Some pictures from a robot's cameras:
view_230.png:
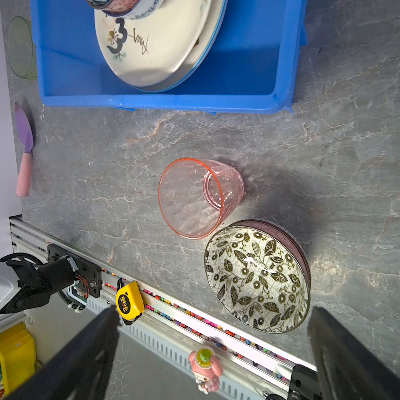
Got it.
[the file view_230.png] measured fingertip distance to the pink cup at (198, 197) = 0.237 m
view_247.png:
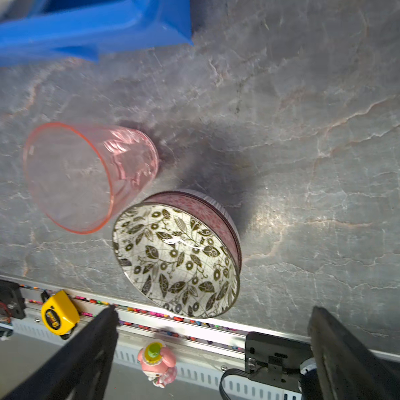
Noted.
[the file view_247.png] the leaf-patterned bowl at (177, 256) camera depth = 0.242 m
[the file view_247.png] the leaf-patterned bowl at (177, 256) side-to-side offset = Left: 0.037 m
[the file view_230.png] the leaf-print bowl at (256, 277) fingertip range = 0.203 m
